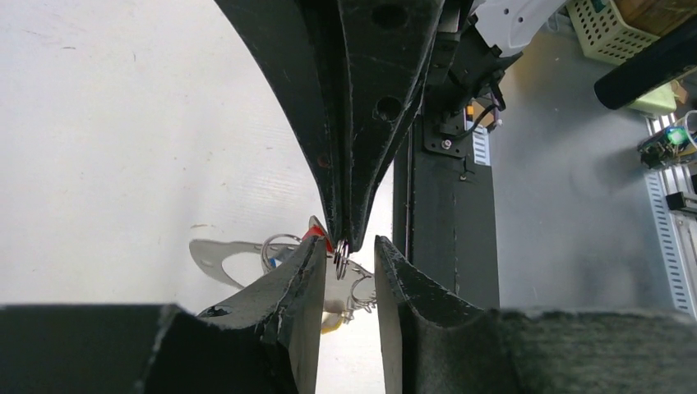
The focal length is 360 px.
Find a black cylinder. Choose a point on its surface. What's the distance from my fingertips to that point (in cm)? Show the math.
Where the fingertips would meet: pixel (349, 243), depth ~ 14.9 cm
Black cylinder: pixel (666, 59), depth ~ 57.7 cm
Ahead = object depth - fingertip depth = 57.7 - 14.9 = 42.8 cm
Right of the fingertips ~ 51.5 cm
Down from the fingertips ~ -24.8 cm
Distance = sqrt(ahead**2 + right**2 + down**2) = sqrt(42.8**2 + 51.5**2 + (-24.8)**2) = 71.4 cm
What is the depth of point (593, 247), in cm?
55.9
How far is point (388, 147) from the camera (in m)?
0.124
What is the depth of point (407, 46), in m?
0.088
